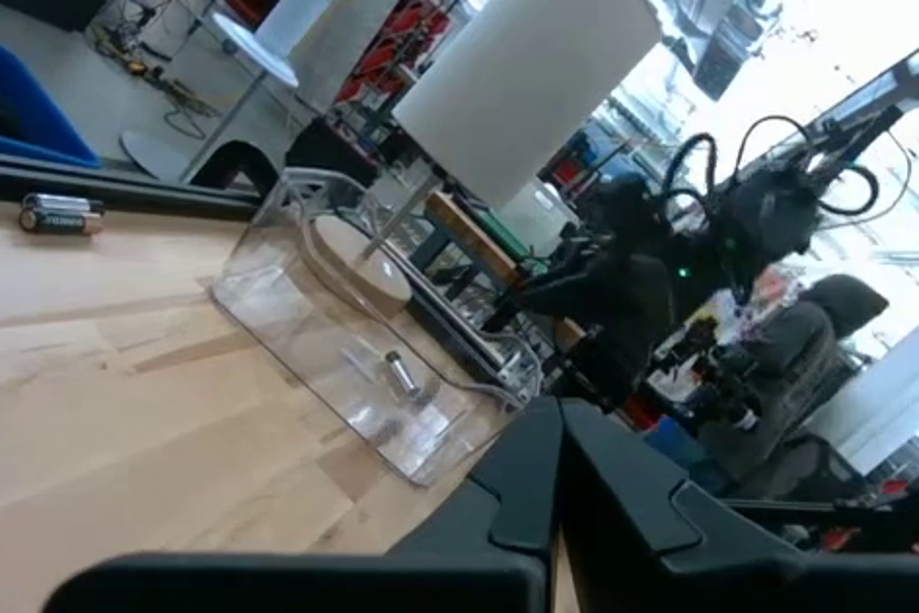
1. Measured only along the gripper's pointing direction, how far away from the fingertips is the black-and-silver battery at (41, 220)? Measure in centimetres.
27.3cm.
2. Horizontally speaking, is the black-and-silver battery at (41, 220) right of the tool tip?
No.
